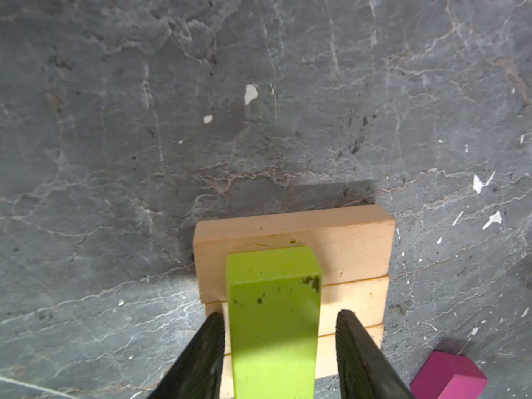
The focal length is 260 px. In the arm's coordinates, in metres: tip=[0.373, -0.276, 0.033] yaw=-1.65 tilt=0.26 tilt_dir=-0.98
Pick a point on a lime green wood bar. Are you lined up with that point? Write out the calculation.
Lime green wood bar: at (274, 346)
Going straight down, the gripper lands at: (278, 330)
Offset right in the image ≈ -0.003 m
Offset up in the image ≈ 0.003 m
Image right, in the arm's axes = (cos(yaw), sin(yaw)) = (cos(-1.65), sin(-1.65)) = (-0.079, -0.997)
Image up, in the arm's axes = (-sin(yaw), cos(yaw)) = (0.997, -0.079)
Move = offset right × image right + offset up × image up = -0.003 × (-0.079, -0.997) + 0.003 × (0.997, -0.079) = (0.003, 0.003) m
New position = tip + move = (0.373, -0.276) + (0.003, 0.003) = (0.376, -0.273) m
Length of the move = √(0.003² + 0.003²) = 0.004 m
Lined up (within 0.02 m)? 0.004 < 0.02, so yes
